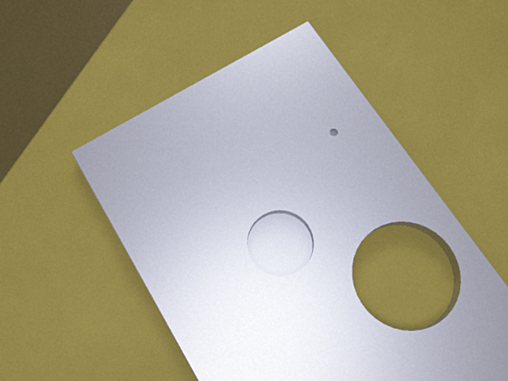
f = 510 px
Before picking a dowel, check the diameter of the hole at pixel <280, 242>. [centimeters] about 3 centimetres
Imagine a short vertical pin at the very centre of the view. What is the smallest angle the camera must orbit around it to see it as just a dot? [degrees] about 16°
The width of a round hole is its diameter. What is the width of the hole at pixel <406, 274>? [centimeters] about 5 centimetres
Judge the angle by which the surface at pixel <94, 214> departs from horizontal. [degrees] about 0°
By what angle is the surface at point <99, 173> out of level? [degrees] about 0°
